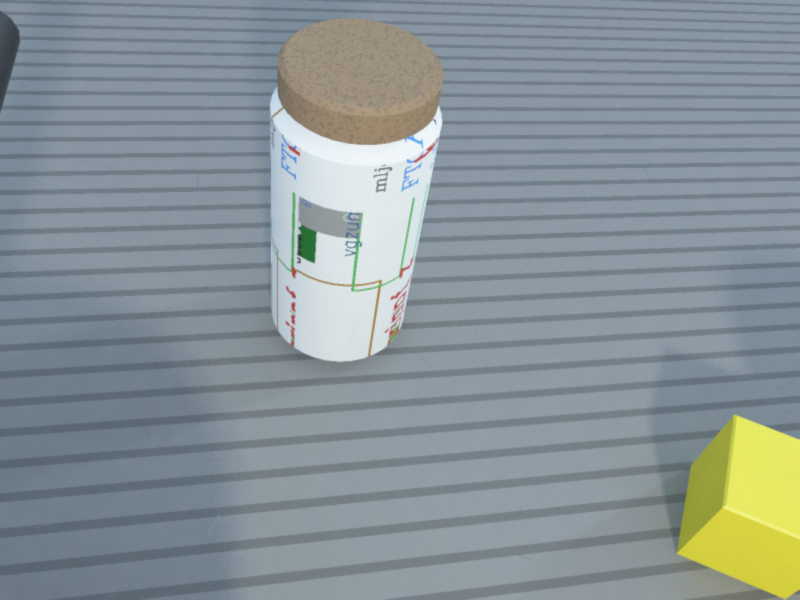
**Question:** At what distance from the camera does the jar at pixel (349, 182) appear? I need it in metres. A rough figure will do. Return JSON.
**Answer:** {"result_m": 0.26}

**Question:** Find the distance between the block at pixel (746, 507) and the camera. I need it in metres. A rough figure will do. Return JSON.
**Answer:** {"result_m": 0.27}

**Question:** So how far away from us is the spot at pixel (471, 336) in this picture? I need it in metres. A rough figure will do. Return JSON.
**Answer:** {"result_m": 0.36}

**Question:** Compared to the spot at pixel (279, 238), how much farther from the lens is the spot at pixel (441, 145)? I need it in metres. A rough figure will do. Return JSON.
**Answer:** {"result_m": 0.15}

